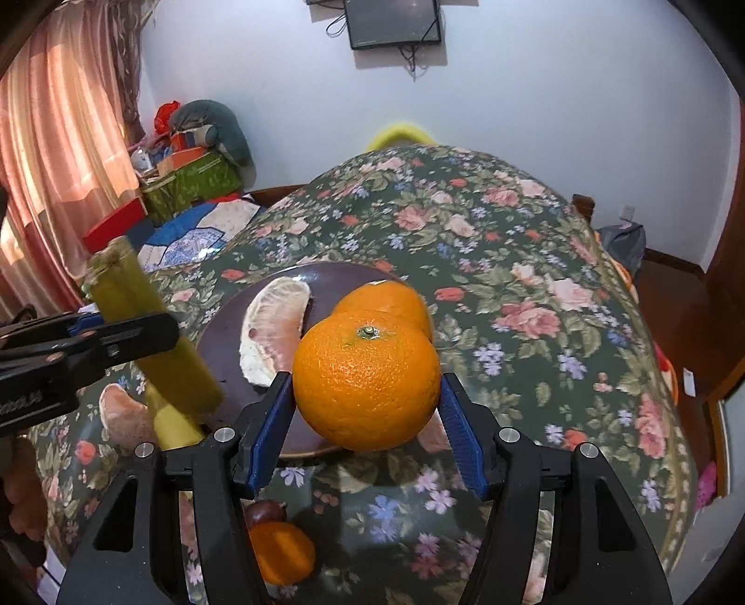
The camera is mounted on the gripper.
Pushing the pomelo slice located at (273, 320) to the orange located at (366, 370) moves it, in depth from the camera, closer
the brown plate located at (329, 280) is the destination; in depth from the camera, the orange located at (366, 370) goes farther
